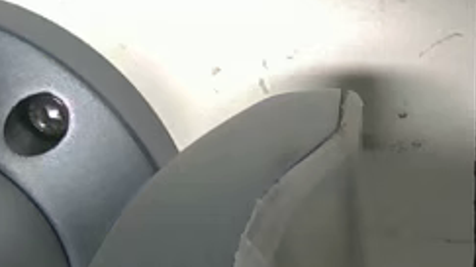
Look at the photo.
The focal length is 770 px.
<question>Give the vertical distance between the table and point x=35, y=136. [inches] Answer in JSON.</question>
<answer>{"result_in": 0.6}</answer>
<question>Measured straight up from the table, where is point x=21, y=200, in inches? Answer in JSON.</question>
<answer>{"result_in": 1.0}</answer>
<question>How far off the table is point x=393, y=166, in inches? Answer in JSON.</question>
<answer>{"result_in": 0.0}</answer>
